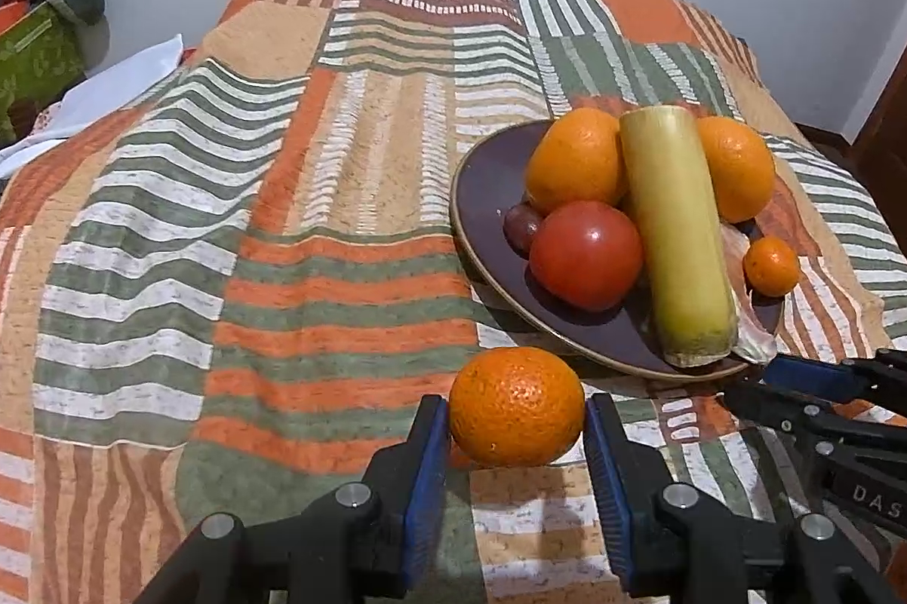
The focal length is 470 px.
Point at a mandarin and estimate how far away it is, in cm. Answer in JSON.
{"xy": [516, 408], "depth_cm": 10.7}
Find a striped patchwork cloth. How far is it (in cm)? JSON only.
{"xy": [255, 257], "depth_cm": 19.4}
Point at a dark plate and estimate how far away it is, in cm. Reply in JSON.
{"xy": [489, 181], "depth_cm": 24.8}
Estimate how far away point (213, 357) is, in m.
0.159
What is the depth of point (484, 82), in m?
0.344
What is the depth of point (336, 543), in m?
0.062
